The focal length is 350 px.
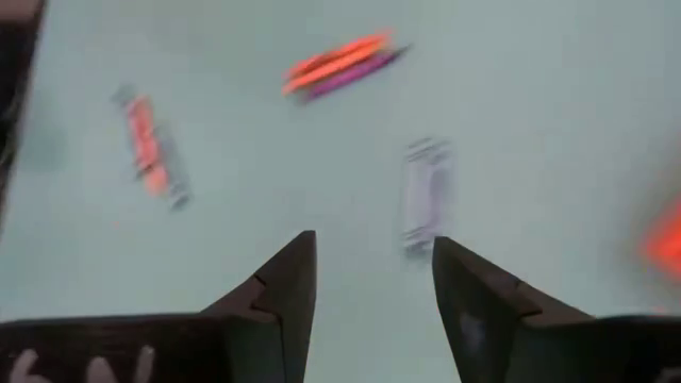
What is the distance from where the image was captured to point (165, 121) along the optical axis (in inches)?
12.41

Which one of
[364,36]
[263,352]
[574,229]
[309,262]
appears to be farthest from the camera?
[364,36]

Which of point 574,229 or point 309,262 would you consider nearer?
point 309,262

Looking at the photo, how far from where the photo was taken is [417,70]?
281 millimetres

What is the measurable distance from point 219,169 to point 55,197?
6.68 inches

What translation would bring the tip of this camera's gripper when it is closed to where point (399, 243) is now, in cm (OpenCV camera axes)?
(3.1, 1.9, 15.3)

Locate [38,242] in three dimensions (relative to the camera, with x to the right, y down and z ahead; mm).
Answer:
(-288, 45, 321)

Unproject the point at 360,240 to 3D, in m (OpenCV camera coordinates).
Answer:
(0.012, 0.037, 0.270)

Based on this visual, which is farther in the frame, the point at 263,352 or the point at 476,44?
the point at 476,44

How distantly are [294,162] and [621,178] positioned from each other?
0.245 m

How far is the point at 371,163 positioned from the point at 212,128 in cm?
14.6

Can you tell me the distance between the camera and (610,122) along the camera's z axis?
251mm

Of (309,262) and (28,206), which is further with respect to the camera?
(28,206)

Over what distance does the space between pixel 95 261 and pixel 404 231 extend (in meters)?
0.276

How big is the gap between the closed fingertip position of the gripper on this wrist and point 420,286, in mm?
164

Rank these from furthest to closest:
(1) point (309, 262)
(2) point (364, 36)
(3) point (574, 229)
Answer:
(2) point (364, 36) → (3) point (574, 229) → (1) point (309, 262)

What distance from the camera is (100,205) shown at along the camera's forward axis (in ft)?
1.032

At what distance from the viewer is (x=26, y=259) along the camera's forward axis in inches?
12.61

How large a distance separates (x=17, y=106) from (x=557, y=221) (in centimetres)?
50.7

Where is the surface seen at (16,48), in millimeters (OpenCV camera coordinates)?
(-342, -151, 356)

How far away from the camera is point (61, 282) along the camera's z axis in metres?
0.311

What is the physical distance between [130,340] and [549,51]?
1.045 ft

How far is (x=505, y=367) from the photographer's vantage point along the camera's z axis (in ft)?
0.227

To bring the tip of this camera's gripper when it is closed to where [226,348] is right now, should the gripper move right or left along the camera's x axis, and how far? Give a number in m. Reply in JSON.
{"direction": "left", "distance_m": 0.024}

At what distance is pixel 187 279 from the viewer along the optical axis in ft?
0.952

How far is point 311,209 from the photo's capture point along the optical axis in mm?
280

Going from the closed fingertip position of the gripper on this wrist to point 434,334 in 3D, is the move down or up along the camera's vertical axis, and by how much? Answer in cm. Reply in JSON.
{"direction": "down", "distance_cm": 8.5}
